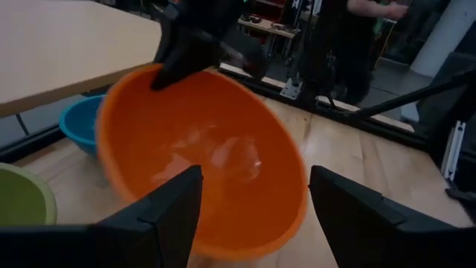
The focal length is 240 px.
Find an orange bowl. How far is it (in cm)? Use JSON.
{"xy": [202, 123], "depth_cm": 31.0}
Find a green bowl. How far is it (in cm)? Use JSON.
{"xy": [27, 196], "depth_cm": 24.4}
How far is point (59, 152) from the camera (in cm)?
38.6
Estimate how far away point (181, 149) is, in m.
0.290
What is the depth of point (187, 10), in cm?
24.6
